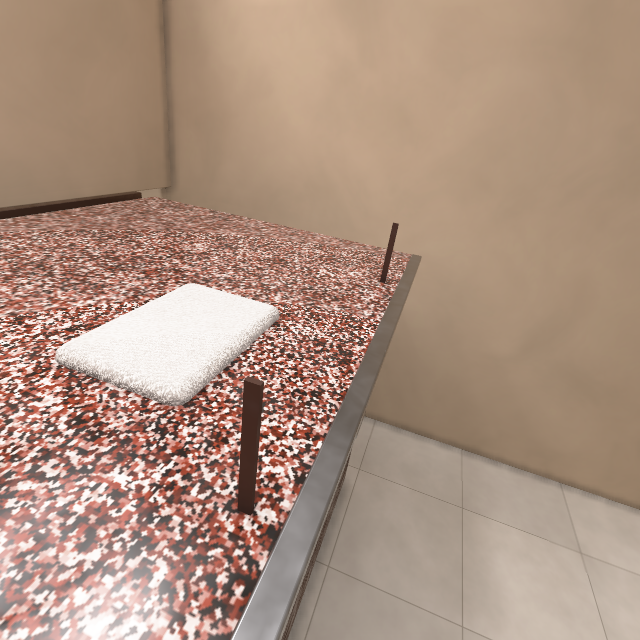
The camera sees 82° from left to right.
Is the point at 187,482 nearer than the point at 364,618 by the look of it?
Yes

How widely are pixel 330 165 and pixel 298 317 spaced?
924 millimetres

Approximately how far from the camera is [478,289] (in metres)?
1.342

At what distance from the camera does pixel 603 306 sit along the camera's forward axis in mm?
1230

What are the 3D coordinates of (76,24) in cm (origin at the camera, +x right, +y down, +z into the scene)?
(-70.2, -85.2, 106.2)

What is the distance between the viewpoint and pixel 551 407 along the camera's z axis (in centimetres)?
142.6

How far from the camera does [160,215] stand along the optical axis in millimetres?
1052

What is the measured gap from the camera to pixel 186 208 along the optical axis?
1.167 m

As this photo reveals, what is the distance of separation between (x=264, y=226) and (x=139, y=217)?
0.340 m

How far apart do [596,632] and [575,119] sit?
4.856 feet

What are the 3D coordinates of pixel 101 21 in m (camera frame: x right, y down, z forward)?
(-0.668, -0.913, 1.127)

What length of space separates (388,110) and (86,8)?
0.943 m

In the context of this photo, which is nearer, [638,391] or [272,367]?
[272,367]

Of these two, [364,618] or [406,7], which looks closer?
[364,618]

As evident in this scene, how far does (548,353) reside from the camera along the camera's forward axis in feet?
4.427

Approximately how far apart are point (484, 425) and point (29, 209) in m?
1.718

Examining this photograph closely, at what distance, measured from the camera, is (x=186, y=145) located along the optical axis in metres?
1.497

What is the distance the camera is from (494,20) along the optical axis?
1.038 meters

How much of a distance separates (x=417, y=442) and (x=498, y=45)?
145.5cm

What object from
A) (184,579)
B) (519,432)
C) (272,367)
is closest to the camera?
(184,579)

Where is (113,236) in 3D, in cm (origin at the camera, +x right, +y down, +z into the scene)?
(-47.0, -19.0, 83.9)

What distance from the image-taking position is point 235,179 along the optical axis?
1485 millimetres

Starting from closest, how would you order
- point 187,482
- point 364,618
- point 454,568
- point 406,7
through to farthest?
1. point 187,482
2. point 364,618
3. point 406,7
4. point 454,568
